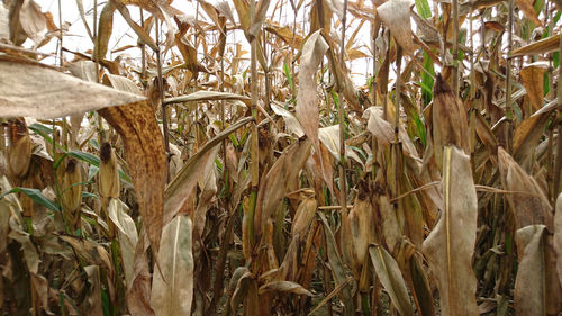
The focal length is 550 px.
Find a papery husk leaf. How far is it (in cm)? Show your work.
Position in the image: (143, 161)
Endpoints: (132, 105), (157, 251)
Size in pixels = √((157 − 132)² + (251 − 105)²) = 148 px
Actual size ≈ 30.2 cm
Distance from the camera = focal length × actual size / size in pixels = 550 × 30.2 / 148 = 112.2 cm
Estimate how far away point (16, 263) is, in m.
1.826
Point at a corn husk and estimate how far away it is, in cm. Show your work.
Position in the image: (18, 150)
Endpoints: (18, 179), (19, 119)
Size in pixels = √((19 − 18)² + (179 − 119)²) = 60 px
Actual size ≈ 19.7 cm
Distance from the camera = focal length × actual size / size in pixels = 550 × 19.7 / 60 = 180.6 cm
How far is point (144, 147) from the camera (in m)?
1.114
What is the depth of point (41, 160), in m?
1.983
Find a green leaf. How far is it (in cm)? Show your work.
Position in the image: (427, 80)
Endpoints: (426, 105), (427, 54)
Size in pixels = √((427 − 426)² + (105 − 54)²) = 51 px
Actual size ≈ 20.2 cm
Distance from the camera = focal length × actual size / size in pixels = 550 × 20.2 / 51 = 217.8 cm
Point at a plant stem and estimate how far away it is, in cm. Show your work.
Position in the image: (162, 99)
Endpoints: (155, 16), (169, 181)
Size in pixels = √((169 − 155)² + (181 − 16)²) = 166 px
Actual size ≈ 54.1 cm
Distance from the camera = focal length × actual size / size in pixels = 550 × 54.1 / 166 = 179.2 cm
